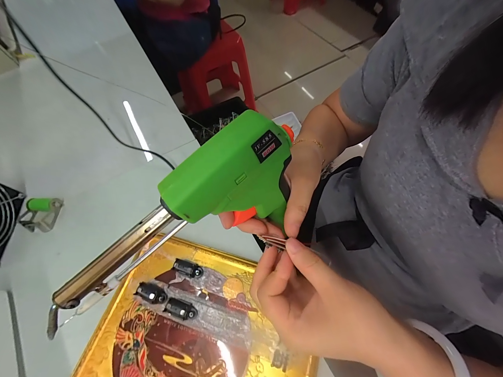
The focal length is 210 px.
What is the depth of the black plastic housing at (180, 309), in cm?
23.4
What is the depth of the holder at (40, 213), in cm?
31.2
